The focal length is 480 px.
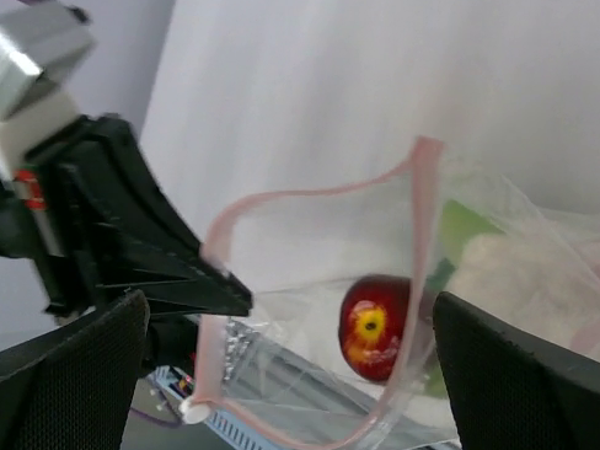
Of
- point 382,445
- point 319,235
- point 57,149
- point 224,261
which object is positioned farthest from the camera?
point 319,235

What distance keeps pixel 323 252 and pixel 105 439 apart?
46.8 centimetres

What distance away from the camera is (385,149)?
53.2 centimetres

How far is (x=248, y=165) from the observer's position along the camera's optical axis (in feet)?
2.179

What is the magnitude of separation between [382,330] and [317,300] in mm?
251

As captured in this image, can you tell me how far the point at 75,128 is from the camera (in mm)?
243

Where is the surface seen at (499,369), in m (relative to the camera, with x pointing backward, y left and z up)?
(-0.101, -0.042, -0.031)

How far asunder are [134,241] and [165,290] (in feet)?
0.107

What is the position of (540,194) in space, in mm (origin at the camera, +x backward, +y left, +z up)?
(-429, -213, 26)

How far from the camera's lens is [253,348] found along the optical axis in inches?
24.63

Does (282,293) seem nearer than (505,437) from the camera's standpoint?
No

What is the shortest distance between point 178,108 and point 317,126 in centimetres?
29.1

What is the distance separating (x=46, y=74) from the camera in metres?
0.196

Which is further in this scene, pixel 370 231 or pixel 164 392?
pixel 164 392

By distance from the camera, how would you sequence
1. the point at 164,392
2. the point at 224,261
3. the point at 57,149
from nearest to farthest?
the point at 57,149 < the point at 224,261 < the point at 164,392

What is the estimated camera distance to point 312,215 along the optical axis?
1.929 ft

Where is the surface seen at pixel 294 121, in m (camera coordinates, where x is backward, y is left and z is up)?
(-0.619, 0.007, 0.132)

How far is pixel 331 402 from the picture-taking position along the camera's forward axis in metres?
0.541

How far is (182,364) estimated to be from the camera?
0.689m

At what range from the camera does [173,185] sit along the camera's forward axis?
2.517 ft

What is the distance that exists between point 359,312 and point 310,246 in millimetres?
257

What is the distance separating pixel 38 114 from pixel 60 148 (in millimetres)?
18

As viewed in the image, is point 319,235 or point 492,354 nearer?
point 492,354
